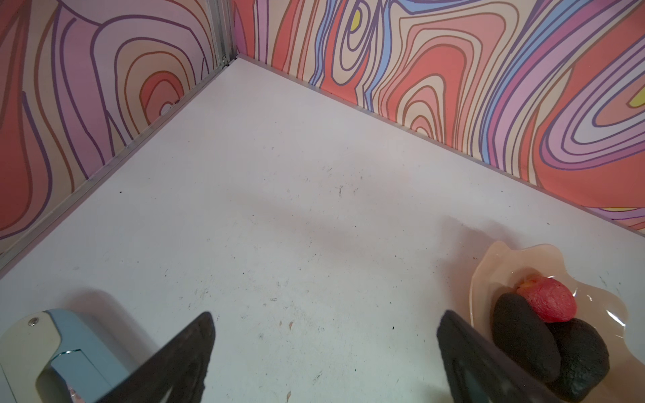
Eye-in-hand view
> Imagine arms parked at each side of the frame. Which arm, right or left, would need to stretch more to reach the red fruit seen at (547,294)?
left
> If the camera had to face away from the red fruit seen at (547,294), which way would it rotate, left or right?
left
